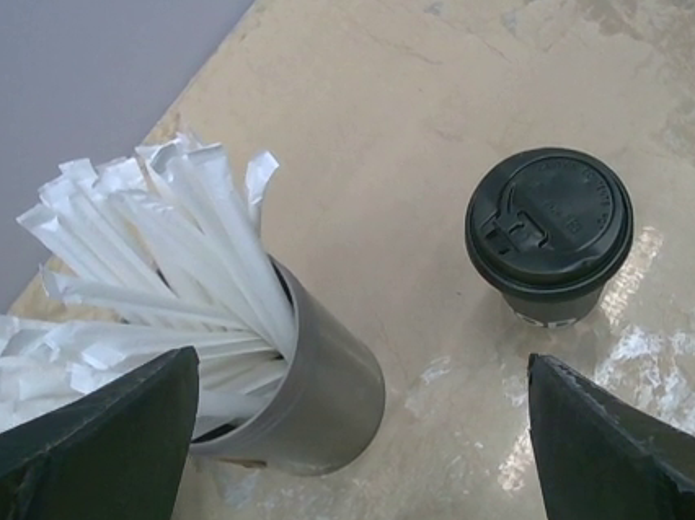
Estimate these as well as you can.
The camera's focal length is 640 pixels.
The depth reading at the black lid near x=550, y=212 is 33.9 centimeters.
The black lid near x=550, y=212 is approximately 8.5 centimeters in width.
